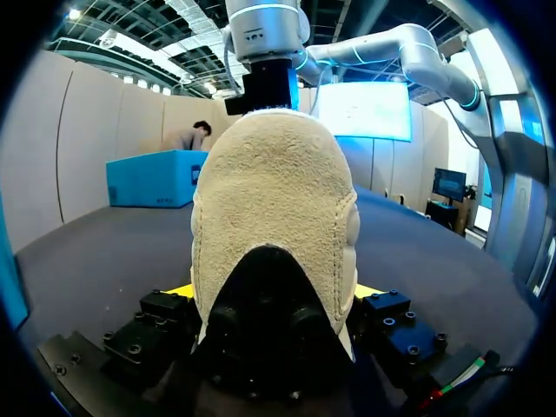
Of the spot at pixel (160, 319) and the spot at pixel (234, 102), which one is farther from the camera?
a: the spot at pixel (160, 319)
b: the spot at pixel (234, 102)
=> b
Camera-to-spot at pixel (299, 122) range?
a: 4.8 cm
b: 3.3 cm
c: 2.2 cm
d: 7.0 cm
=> d
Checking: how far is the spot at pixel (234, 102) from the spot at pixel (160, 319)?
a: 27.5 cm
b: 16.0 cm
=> a
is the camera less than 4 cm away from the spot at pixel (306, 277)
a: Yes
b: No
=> b
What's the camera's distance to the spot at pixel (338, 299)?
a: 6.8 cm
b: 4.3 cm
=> a
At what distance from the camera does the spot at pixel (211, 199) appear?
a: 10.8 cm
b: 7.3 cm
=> b
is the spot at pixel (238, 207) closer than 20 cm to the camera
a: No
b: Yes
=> b
